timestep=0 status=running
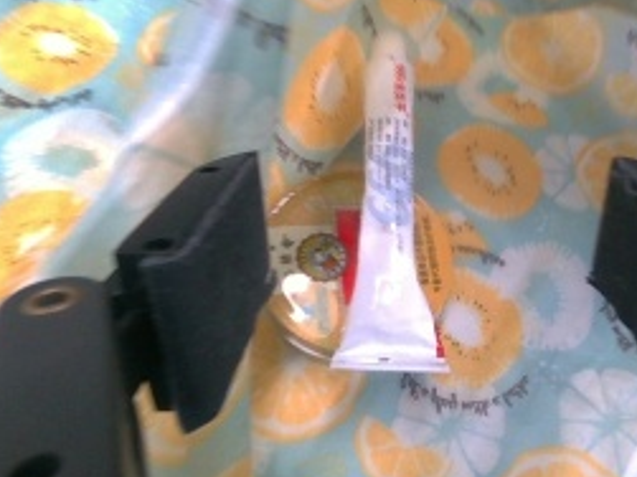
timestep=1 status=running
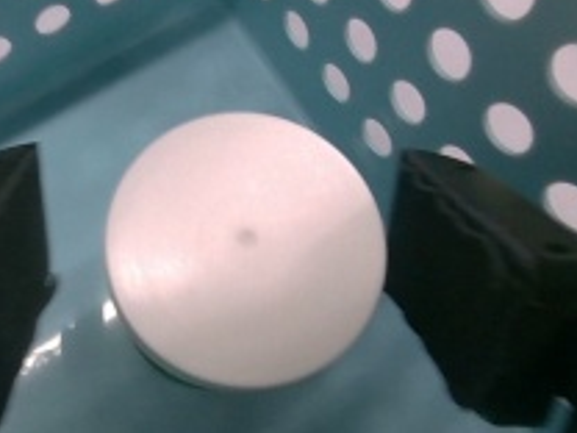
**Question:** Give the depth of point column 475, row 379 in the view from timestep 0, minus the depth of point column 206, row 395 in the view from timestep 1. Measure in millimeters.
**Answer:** 68

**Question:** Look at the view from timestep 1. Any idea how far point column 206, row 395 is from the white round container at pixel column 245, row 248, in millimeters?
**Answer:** 59

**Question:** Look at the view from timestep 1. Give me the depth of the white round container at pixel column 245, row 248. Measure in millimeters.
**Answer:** 84

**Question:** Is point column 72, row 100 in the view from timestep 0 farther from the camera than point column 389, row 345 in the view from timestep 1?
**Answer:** yes

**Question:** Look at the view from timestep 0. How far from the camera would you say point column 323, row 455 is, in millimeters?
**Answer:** 186

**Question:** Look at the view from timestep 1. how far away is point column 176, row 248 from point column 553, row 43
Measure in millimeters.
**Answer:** 56

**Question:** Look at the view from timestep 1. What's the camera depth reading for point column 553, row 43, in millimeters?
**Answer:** 87

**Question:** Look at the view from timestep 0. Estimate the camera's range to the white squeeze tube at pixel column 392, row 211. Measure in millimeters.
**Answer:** 178

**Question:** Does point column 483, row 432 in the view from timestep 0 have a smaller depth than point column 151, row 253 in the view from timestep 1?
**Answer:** no

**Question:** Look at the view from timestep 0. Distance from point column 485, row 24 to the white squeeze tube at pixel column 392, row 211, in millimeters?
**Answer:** 155

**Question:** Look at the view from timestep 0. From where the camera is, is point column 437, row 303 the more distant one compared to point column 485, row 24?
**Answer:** no

